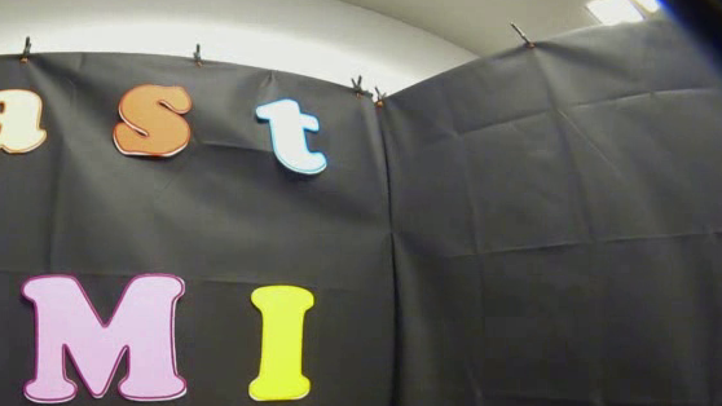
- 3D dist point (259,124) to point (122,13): 76 cm
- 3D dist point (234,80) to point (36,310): 95 cm
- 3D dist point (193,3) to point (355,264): 132 cm
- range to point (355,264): 115 cm
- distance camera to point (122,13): 124 cm
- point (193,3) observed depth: 147 cm
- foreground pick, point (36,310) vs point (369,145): point (36,310)
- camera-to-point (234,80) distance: 123 cm
